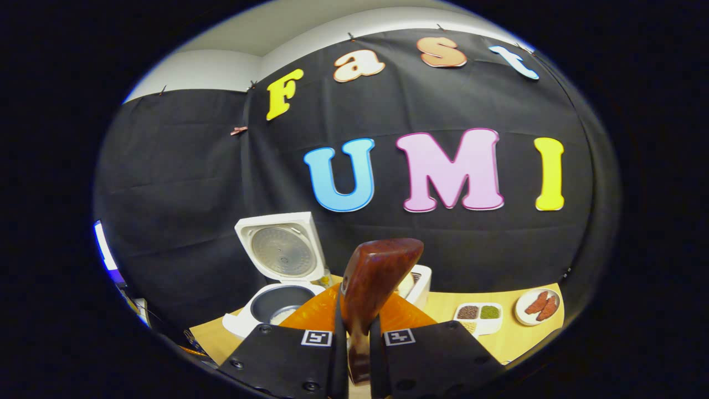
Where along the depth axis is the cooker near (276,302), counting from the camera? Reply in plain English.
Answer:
In this image, the depth of the cooker near (276,302) is roughly 43.7 cm.
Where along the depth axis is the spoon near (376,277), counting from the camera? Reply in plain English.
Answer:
In this image, the depth of the spoon near (376,277) is roughly 6.8 cm.
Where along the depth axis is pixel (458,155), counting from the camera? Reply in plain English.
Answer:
In this image, the depth of pixel (458,155) is roughly 49.3 cm.
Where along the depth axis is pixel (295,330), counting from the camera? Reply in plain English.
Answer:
In this image, the depth of pixel (295,330) is roughly 6.1 cm.
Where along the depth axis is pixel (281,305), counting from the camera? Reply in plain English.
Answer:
In this image, the depth of pixel (281,305) is roughly 44.5 cm.
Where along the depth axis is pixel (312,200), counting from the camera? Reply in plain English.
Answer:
In this image, the depth of pixel (312,200) is roughly 75.6 cm.
